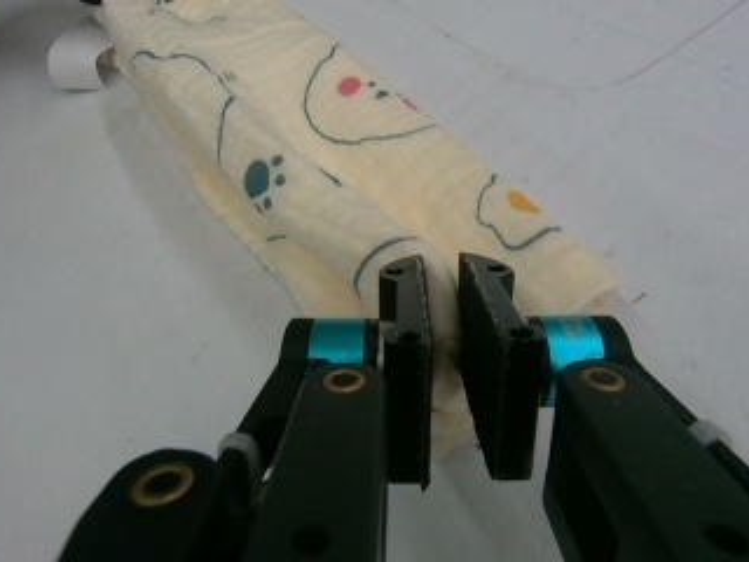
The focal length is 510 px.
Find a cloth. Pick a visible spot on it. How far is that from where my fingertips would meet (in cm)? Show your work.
Where the fingertips would meet: at (428, 310), depth ≈ 11.2 cm
Cloth: at (342, 183), depth ≈ 14.6 cm
Forward = object depth - fingertip depth = 14.6 - 11.2 = 3.4 cm
Right of the fingertips ≈ -2.2 cm
Down from the fingertips ≈ -3.4 cm
Total distance = sqrt(forward^2 + right^2 + down^2) = sqrt(3.4^2 + (-2.2)^2 + (-3.4)^2) = 5.3 cm
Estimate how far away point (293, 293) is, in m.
0.145
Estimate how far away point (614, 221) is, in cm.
13.8
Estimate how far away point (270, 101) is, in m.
0.179
